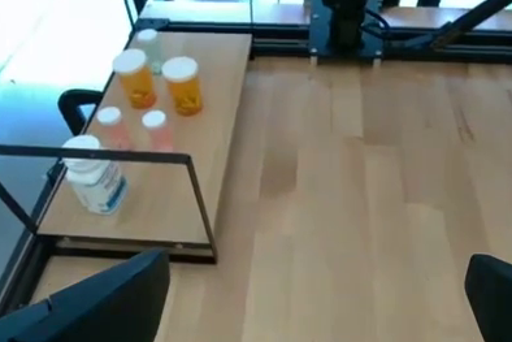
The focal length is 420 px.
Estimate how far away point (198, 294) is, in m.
0.469
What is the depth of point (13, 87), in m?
1.966
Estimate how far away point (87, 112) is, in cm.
66.4
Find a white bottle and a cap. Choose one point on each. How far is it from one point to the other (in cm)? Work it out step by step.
White bottle: pixel (96, 180), depth ≈ 43.7 cm
Cap: pixel (179, 69), depth ≈ 53.1 cm
Offset in the image plane ≈ 15.8 cm
Depth offset = 53.1 - 43.7 = 9.4 cm
Straight-line distance = sqrt(offset in the image plane^2 + depth offset^2) = sqrt(15.8^2 + 9.4^2) = 18.4 cm
